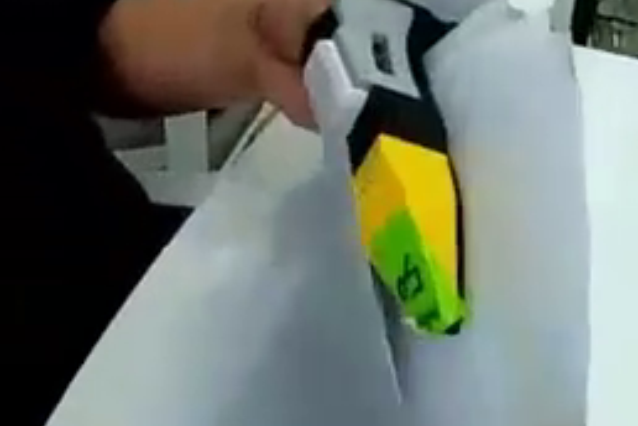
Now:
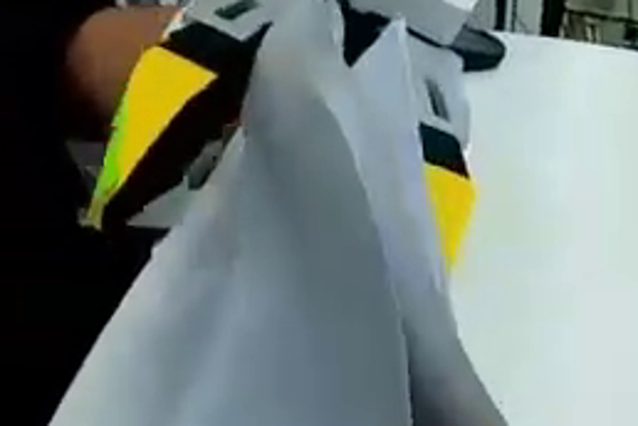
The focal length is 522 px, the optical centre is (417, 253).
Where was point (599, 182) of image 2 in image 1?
[620, 195]
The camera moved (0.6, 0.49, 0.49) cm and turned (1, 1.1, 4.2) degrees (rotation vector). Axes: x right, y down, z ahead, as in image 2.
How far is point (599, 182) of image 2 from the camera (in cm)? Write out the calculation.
In image 1: (620, 195)
Lens distortion: too large to triangulate
Depth by eye ~ 32.6 cm
